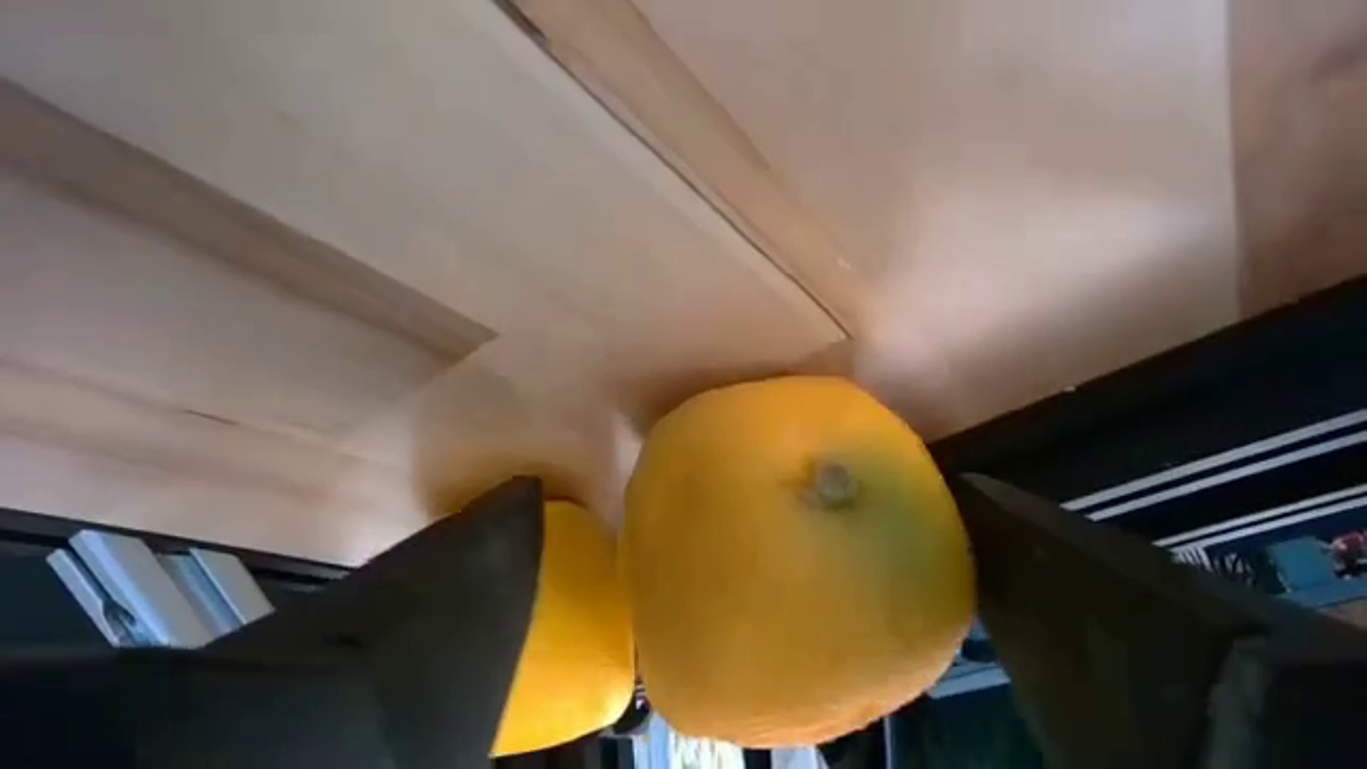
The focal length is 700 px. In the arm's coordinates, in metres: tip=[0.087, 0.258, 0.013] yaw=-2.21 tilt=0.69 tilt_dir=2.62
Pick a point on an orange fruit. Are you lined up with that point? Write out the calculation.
Orange fruit: at (791, 558)
Going straight down, the gripper lands at: (765, 504)
Offset right in the image ≈ 0.001 m
Offset up in the image ≈ 0.014 m (measured in the arm's xy plane; from this camera angle, the point appears below the landing spot)
Image right, in the arm's axes = (cos(yaw), sin(yaw)) = (cos(-2.21), sin(-2.21)) = (-0.597, -0.803)
Image up, in the arm's axes = (-sin(yaw), cos(yaw)) = (0.803, -0.597)
Move = offset right * image right + offset up * image up = 0.001 * (-0.597, -0.803) + 0.014 * (0.803, -0.597) = (0.011, -0.009) m
New position = tip + move = (0.087, 0.258) + (0.011, -0.009) = (0.098, 0.249) m
Length of the move = sqrt(0.011^2 + (-0.009)^2) = 0.014 m
Lined up (within 0.02 m)? 0.014 < 0.02, so yes
